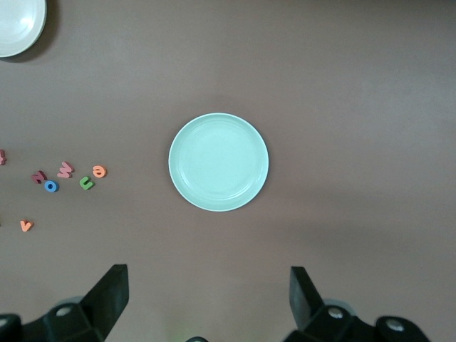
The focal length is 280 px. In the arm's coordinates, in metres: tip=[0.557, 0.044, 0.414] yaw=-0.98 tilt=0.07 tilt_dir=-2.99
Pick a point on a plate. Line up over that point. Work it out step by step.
Plate: at (219, 159)
Spot straight below the gripper: (228, 165)
Offset right in the picture: about -0.019 m
Offset up in the picture: about 0.013 m
Picture right, in the arm's axes = (cos(yaw), sin(yaw)) = (cos(-0.98), sin(-0.98)) = (0.557, -0.830)
Picture up, in the arm's axes = (-sin(yaw), cos(yaw)) = (0.830, 0.557)
Move = offset right * picture right + offset up * picture up = -0.019 * (0.557, -0.830) + 0.013 * (0.830, 0.557) = (0.000, 0.023) m
New position = tip + move = (0.557, 0.044) + (0.000, 0.023) = (0.557, 0.067) m
Distance to move = sqrt(0.000^2 + 0.023^2) = 0.023 m
Lined up already (within 0.02 m)? 0.023 >= 0.02, so no
